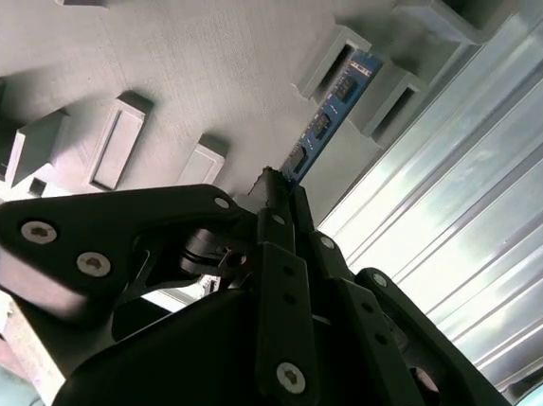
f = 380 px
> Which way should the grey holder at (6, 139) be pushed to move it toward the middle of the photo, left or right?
right
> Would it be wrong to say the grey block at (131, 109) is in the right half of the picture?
yes
